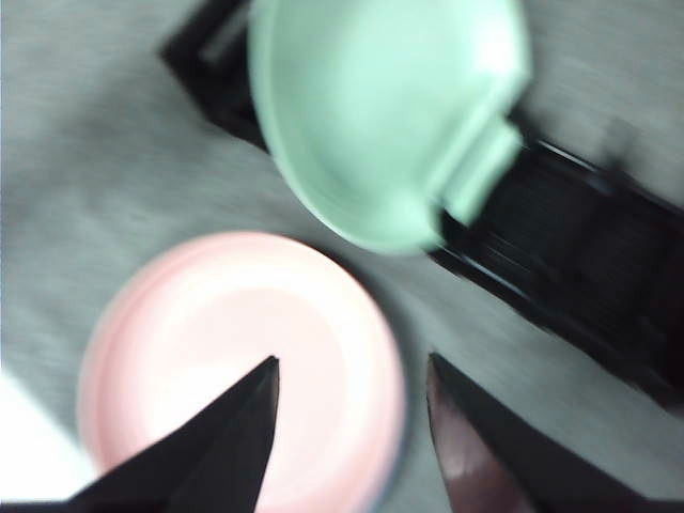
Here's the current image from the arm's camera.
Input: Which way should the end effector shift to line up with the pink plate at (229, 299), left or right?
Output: left
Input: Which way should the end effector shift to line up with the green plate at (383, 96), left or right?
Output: right
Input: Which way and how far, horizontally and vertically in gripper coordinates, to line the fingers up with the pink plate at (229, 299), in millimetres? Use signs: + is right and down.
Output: [-88, 85]
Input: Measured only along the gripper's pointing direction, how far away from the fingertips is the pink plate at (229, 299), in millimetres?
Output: 210
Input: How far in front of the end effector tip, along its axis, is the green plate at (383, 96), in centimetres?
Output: 21.7
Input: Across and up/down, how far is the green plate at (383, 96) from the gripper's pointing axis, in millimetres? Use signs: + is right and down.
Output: [20, -55]
